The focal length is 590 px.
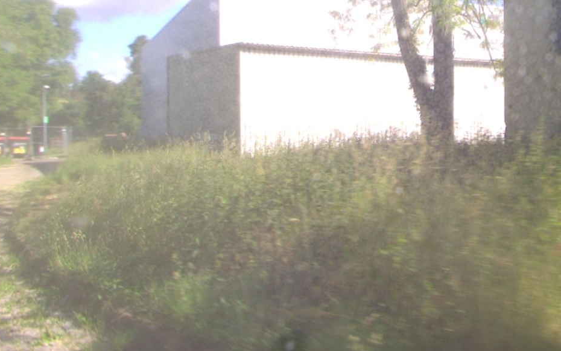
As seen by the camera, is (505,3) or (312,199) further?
(505,3)

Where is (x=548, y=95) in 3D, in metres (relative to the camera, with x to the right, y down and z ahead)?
(5.59, -1.60, 11.64)

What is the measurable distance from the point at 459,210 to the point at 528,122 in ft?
29.8

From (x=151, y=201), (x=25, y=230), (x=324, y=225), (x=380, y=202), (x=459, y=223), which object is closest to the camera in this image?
(x=459, y=223)

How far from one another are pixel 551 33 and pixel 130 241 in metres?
9.07

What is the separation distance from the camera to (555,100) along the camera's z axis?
11.4 metres

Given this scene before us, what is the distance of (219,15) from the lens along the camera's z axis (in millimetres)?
50273

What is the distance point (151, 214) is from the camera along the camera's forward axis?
23.0 ft

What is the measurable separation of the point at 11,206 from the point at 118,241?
357 inches

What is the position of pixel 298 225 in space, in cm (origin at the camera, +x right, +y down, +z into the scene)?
(18, 41, 522)

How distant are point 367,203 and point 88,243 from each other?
14.4 feet

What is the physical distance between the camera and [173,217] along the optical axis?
6.39 m

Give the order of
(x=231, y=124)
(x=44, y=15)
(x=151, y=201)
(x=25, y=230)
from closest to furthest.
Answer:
(x=151, y=201) < (x=25, y=230) < (x=231, y=124) < (x=44, y=15)

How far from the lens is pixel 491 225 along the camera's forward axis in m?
4.21

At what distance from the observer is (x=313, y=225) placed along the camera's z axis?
17.5ft

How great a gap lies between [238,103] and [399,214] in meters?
18.0

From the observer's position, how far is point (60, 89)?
82.9m

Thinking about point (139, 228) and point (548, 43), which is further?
point (548, 43)

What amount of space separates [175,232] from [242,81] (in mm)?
15520

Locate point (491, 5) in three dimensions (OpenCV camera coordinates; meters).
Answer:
(5.50, -4.25, 14.60)

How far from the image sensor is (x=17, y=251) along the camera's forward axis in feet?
30.2

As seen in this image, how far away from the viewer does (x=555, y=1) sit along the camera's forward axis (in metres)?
11.3

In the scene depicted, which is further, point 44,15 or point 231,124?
point 44,15
